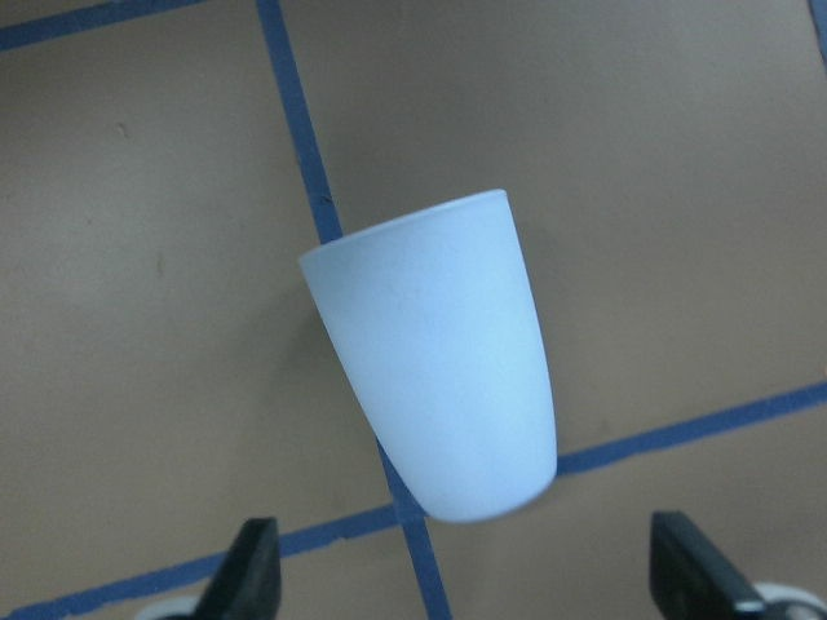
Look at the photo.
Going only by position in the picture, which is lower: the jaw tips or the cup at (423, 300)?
The jaw tips are lower in the picture.
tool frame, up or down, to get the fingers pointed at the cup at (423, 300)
Move the gripper up.
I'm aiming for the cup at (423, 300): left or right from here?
Left, I think.
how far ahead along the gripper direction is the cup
I'd say 0.039 metres.
